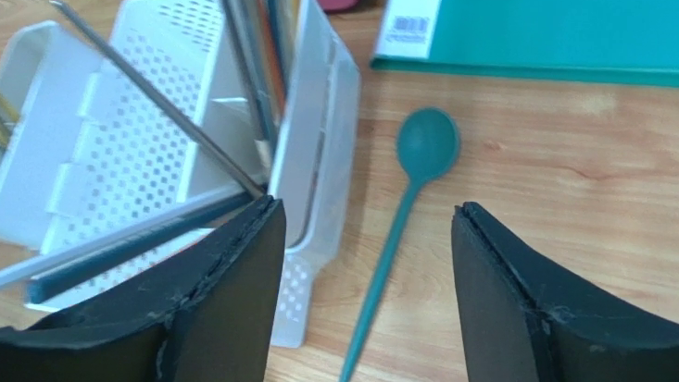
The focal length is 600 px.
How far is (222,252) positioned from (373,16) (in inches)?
13.98

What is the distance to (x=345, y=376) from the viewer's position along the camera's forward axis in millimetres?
354

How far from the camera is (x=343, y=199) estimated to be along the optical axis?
1.137ft

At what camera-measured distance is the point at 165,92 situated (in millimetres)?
425

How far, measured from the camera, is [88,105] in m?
0.36

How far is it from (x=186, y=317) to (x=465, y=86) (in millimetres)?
329

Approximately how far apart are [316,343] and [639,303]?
18.3cm

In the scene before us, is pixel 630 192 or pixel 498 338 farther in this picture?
pixel 630 192

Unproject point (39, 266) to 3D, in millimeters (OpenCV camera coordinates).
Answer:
(-97, 24, 200)

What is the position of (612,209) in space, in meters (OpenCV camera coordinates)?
(0.150, 0.010, 0.322)

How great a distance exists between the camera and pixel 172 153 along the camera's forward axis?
0.43 m

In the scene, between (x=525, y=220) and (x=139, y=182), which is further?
(x=139, y=182)

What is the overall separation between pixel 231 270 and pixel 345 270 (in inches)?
10.97

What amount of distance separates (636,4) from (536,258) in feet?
0.97

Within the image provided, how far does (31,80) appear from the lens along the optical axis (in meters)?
0.38

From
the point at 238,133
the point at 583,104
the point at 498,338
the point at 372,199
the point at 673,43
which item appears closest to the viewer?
the point at 498,338

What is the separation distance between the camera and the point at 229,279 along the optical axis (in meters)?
0.10

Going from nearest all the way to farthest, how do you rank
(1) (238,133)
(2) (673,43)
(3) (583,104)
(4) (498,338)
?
(4) (498,338) < (1) (238,133) < (2) (673,43) < (3) (583,104)

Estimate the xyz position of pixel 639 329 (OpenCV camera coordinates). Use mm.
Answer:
(35, 16, 69)

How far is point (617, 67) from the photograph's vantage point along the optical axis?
0.33 m

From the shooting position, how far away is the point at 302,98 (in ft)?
0.89

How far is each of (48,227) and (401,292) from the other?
0.20 metres

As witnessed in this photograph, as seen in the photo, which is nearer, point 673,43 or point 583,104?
point 673,43
